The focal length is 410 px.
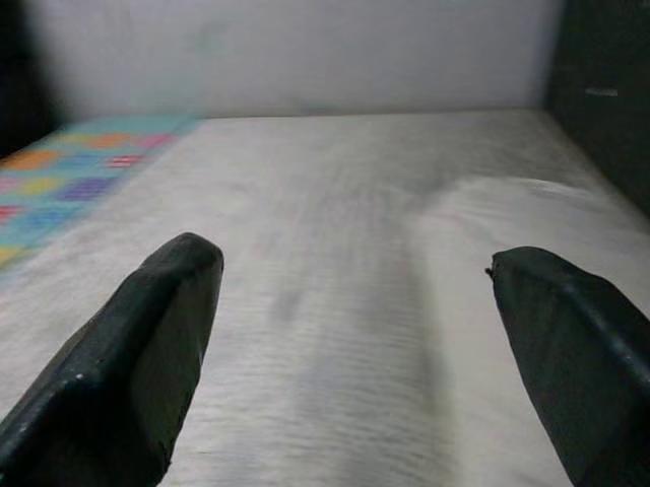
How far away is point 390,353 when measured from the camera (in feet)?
1.971

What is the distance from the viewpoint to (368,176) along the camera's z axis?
1058 mm

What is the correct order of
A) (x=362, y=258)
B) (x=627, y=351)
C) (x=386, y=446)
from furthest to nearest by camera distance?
(x=362, y=258), (x=386, y=446), (x=627, y=351)

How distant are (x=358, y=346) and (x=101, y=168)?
3.439 feet

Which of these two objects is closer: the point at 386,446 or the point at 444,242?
the point at 386,446

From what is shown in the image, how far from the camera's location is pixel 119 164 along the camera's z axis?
1270 millimetres

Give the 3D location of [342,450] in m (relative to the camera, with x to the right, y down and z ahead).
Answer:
(0.017, 0.243, 0.487)

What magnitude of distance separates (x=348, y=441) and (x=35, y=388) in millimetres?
495

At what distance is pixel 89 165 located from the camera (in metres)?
1.283

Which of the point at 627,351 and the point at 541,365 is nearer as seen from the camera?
the point at 627,351

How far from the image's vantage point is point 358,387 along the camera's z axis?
557 millimetres

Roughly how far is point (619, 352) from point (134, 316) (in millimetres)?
73

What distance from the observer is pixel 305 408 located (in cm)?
53.7

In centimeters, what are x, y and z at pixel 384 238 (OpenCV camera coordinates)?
(11.2, -0.8, 83.3)

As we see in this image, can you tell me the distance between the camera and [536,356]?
3.31 inches

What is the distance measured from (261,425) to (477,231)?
0.387 meters

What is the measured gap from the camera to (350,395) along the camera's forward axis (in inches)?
21.61
